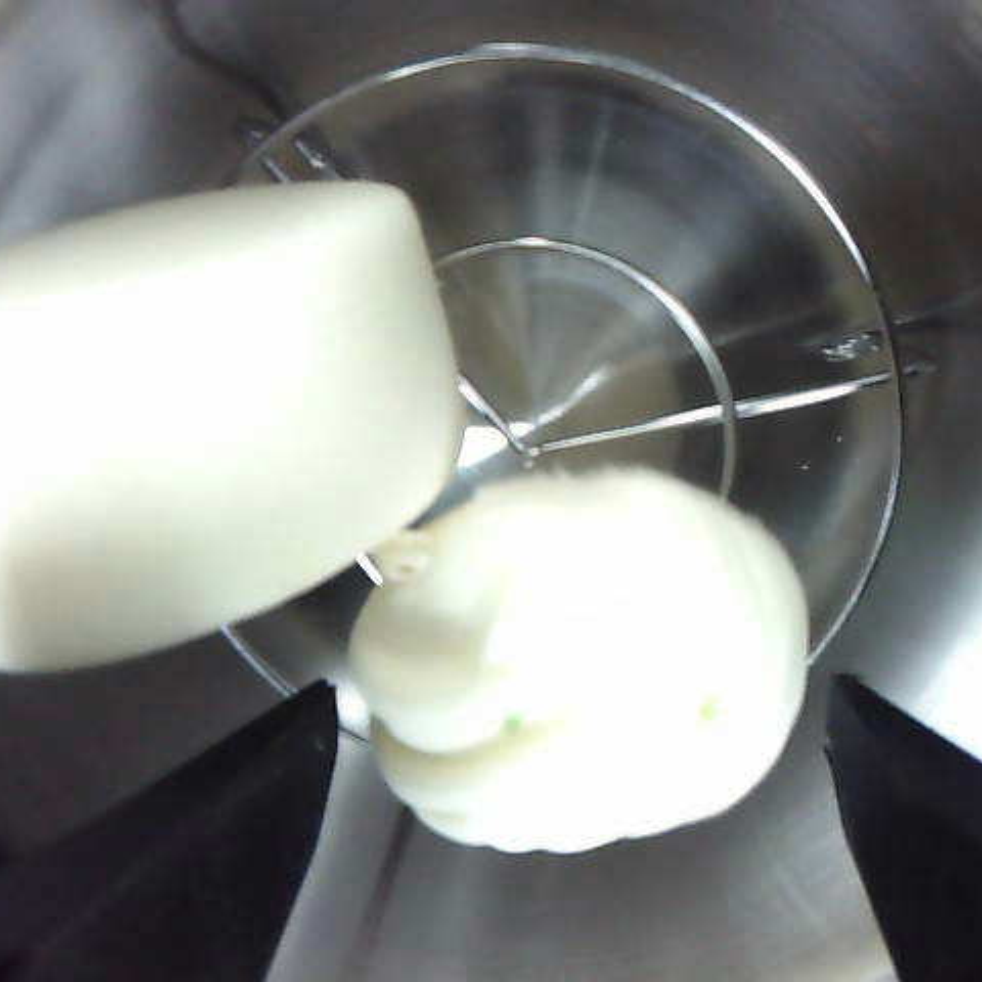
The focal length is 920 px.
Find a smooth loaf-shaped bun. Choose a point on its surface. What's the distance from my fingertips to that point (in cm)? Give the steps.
Where the fingertips would meet: at (588, 709), depth ≈ 12.3 cm
Smooth loaf-shaped bun: at (158, 451), depth ≈ 8.7 cm
Forward = object depth − fingertip depth = 8.7 − 12.3 = -3.6 cm
Right of the fingertips ≈ -4.1 cm
Down from the fingertips ≈ -3.3 cm
Distance = √(forward² + right² + down²) = √((-3.6)² + (-4.1)² + (-3.3)²) = 6.4 cm
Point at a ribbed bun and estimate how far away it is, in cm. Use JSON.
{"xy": [586, 653], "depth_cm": 11.3}
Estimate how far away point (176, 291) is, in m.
0.088
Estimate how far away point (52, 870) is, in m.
0.078
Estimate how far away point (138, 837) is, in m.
0.083
